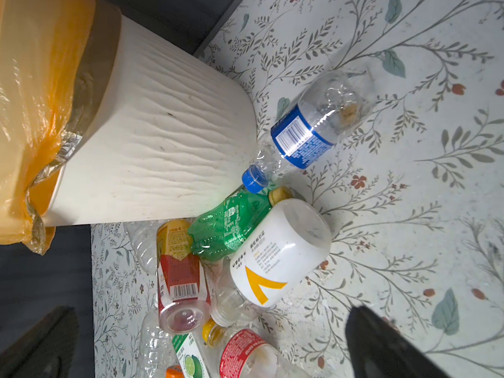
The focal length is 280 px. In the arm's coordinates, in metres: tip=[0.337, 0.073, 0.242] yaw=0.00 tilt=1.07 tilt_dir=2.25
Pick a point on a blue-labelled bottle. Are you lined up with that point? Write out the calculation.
Blue-labelled bottle: pixel (335, 102)
Going straight down, the gripper lands at: (413, 274)
Error right in the image ≈ -0.020 m
Error up in the image ≈ 0.141 m
Image right, in the arm's axes = (cos(yaw), sin(yaw)) = (cos(0.00), sin(0.00)) = (1.000, 0.000)
Image up, in the arm's axes = (-sin(yaw), cos(yaw)) = (0.000, 1.000)
Move = error right × image right + error up × image up = -0.020 × (1.000, 0.000) + 0.141 × (0.000, 1.000) = (-0.020, 0.141) m
New position = tip + move = (0.337, 0.073) + (-0.020, 0.141) = (0.317, 0.214) m
Length of the move = √((-0.020)² + 0.141²) = 0.142 m
Lined up (within 0.02 m)? 0.142 ≥ 0.02, so no
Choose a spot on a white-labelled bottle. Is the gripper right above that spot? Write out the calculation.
White-labelled bottle: pixel (288, 244)
Going straight down, the gripper lands at: (413, 274)
Error right in the image ≈ -0.073 m
Error up in the image ≈ 0.024 m
Image right, in the arm's axes = (cos(yaw), sin(yaw)) = (cos(0.00), sin(0.00)) = (1.000, 0.000)
Image up, in the arm's axes = (-sin(yaw), cos(yaw)) = (0.000, 1.000)
Move = error right × image right + error up × image up = -0.073 × (1.000, 0.000) + 0.024 × (0.000, 1.000) = (-0.073, 0.024) m
New position = tip + move = (0.337, 0.073) + (-0.073, 0.024) = (0.264, 0.097) m
Length of the move = √((-0.073)² + 0.024²) = 0.077 m
Lined up (within 0.02 m)? 0.077 ≥ 0.02, so no
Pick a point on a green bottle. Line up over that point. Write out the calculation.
Green bottle: pixel (219, 231)
Going straight down, the gripper lands at: (413, 274)
Error right in the image ≈ -0.202 m
Error up in the image ≈ 0.043 m
Image right, in the arm's axes = (cos(yaw), sin(yaw)) = (cos(0.00), sin(0.00)) = (1.000, 0.000)
Image up, in the arm's axes = (-sin(yaw), cos(yaw)) = (0.000, 1.000)
Move = error right × image right + error up × image up = -0.202 × (1.000, 0.000) + 0.043 × (0.000, 1.000) = (-0.202, 0.043) m
New position = tip + move = (0.337, 0.073) + (-0.202, 0.043) = (0.135, 0.116) m
Length of the move = √((-0.202)² + 0.043²) = 0.207 m
Lined up already (within 0.02 m)? 0.207 ≥ 0.02, so no
